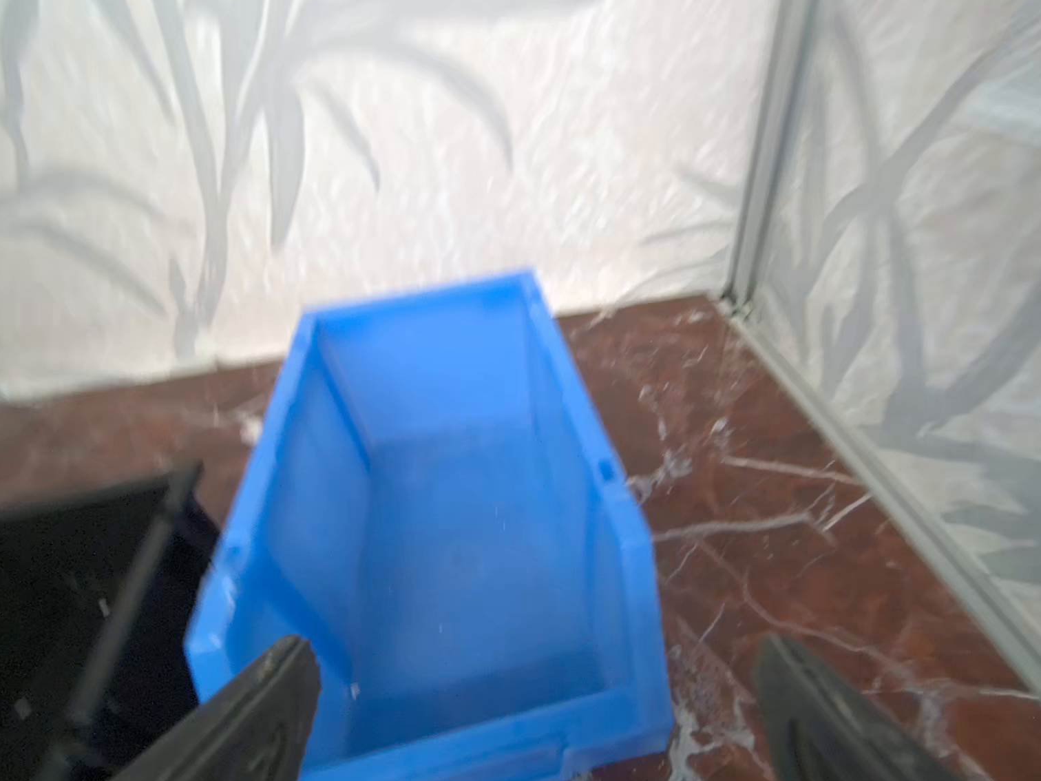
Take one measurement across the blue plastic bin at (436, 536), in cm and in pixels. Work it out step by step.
Actual size ≈ 15.9 cm
Edges: (200, 592), (639, 512)
Apparent size = √((639 - 200)² + (592 - 512)²) = 446 px
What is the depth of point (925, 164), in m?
0.31
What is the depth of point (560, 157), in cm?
44.0
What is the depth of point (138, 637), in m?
0.20
